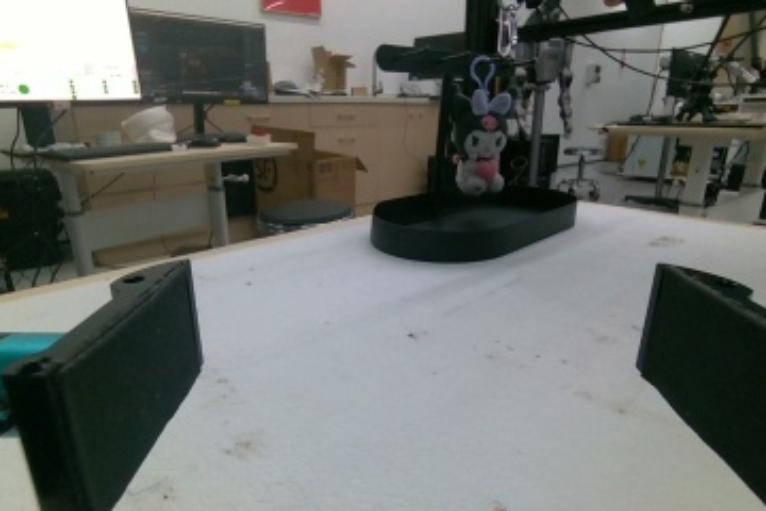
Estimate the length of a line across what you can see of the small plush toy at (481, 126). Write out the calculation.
Physical span ≈ 6.1 cm
Opposite edges: (453, 123), (506, 130)
Span in pixels = √((506 - 453)² + (130 - 123)²) = 53 px
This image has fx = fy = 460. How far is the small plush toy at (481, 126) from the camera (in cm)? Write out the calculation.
Distance from the camera = focal length · physical span / span in pixels = 460 · 6.1 / 53 = 52.9 cm
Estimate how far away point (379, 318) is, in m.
0.314
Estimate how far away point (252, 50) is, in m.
1.962
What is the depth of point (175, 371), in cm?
8.5
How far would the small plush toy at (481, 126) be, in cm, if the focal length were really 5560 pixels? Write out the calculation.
Distance from the camera = focal length · physical span / span in pixels = 5560 · 6.1 / 53 = 639.9 cm
